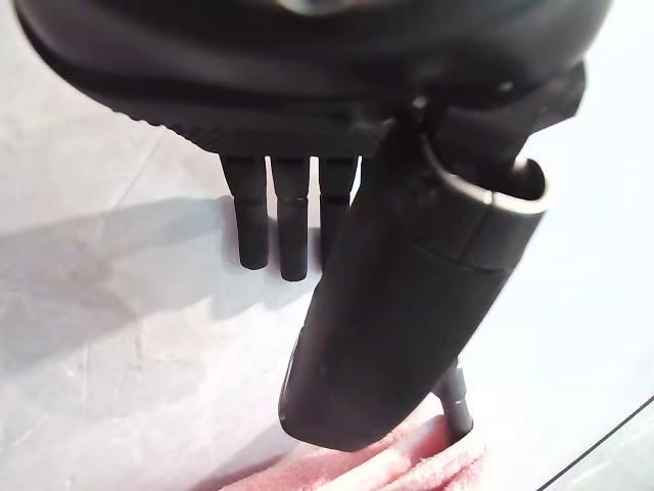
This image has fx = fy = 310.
[INFO] the surface at x=103, y=119 distance to camera: 0.121m
[INFO] the surface at x=67, y=164 distance to camera: 0.119m
[INFO] the surface at x=575, y=105 distance to camera: 0.051m
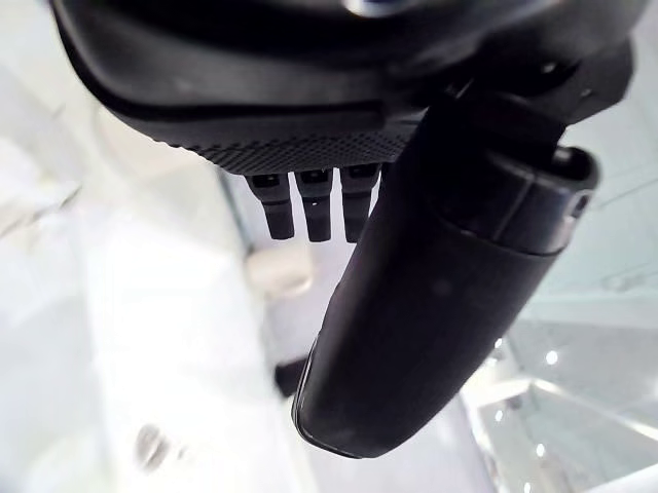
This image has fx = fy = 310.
[INFO] the surface at x=269, y=129 distance to camera: 0.063m
[INFO] the surface at x=373, y=354 distance to camera: 0.066m
[INFO] the surface at x=330, y=417 distance to camera: 0.082m
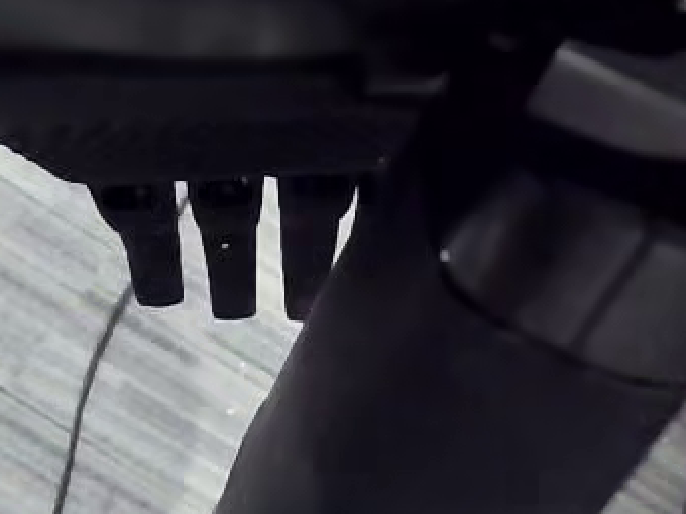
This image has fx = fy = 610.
[INFO] the surface at x=27, y=436 distance to camera: 0.515m
[INFO] the surface at x=231, y=416 distance to camera: 0.583m
[INFO] the surface at x=166, y=101 distance to camera: 0.063m
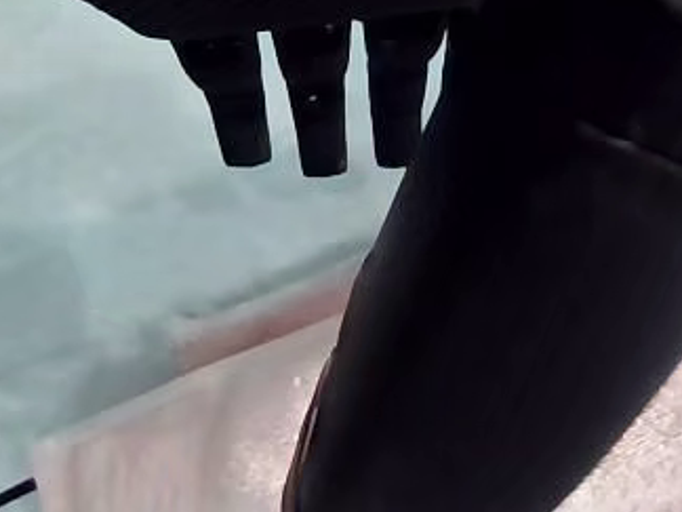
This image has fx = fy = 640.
[INFO] the surface at x=451, y=296 distance to camera: 0.051m
[INFO] the surface at x=352, y=460 distance to camera: 0.065m
[INFO] the surface at x=112, y=184 distance to camera: 0.278m
